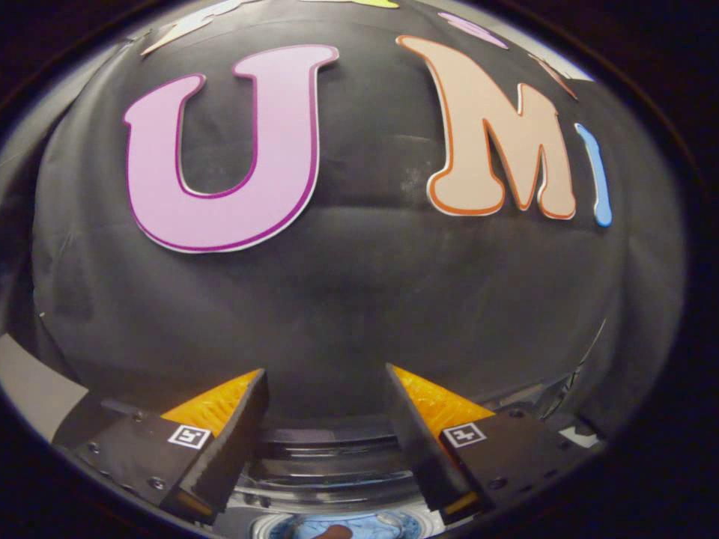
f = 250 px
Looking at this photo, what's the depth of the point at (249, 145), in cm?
20.8 cm.
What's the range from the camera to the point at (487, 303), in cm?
30.7 cm.
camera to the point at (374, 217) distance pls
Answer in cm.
25.0 cm.
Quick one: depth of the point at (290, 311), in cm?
27.3 cm.
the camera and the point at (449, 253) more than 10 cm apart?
Yes.
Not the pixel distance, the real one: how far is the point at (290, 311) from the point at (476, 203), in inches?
10.1 in.
